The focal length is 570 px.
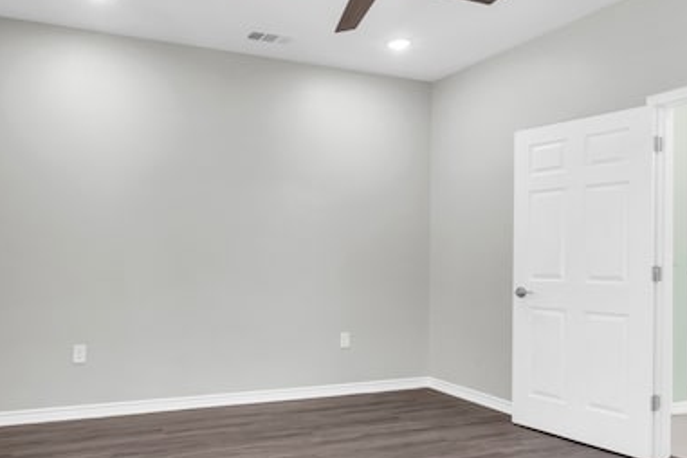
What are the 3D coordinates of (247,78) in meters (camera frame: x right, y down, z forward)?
(-0.78, -1.20, 4.56)

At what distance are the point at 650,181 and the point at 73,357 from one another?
151 inches

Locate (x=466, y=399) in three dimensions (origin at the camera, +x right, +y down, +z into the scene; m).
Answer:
(0.98, 1.41, 4.90)

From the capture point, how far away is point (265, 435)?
145 inches

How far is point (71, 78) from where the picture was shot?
3853mm

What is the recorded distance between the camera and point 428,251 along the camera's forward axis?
5.39m

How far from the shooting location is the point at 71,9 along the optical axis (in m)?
3.59

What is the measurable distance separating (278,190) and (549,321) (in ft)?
7.18

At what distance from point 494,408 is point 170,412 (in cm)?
250

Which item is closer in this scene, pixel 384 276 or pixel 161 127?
pixel 161 127

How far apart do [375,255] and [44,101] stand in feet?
9.59

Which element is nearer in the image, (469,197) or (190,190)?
(190,190)

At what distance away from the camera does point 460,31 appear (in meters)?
4.32

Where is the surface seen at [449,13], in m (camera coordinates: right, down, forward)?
(0.67, -1.42, 4.00)

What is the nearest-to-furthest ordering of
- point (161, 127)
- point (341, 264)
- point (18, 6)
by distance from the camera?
point (18, 6) < point (161, 127) < point (341, 264)

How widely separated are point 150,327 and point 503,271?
2746mm

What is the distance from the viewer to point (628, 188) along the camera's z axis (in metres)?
3.79

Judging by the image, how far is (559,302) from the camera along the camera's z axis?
13.4 feet

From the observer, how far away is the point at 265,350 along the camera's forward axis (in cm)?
453

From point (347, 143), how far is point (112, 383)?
272 cm

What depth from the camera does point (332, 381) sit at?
4832 mm

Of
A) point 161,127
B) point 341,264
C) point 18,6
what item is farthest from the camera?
point 341,264
